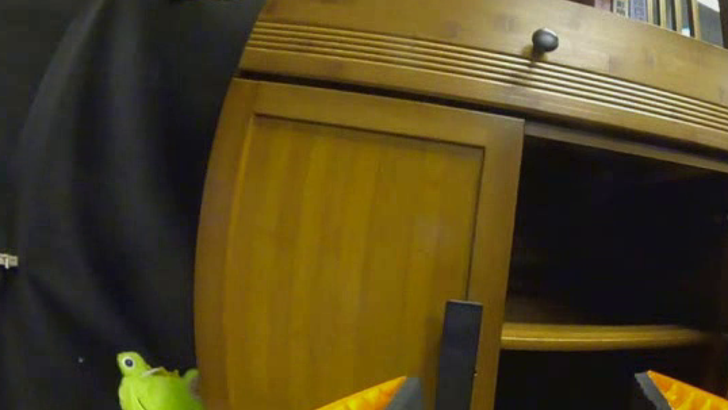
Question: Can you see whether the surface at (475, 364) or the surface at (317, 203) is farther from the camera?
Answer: the surface at (317, 203)

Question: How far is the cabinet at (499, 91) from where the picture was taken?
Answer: about 36.2 centimetres

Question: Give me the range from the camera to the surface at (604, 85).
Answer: about 35.0 centimetres

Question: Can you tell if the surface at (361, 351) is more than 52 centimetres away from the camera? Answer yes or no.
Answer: no

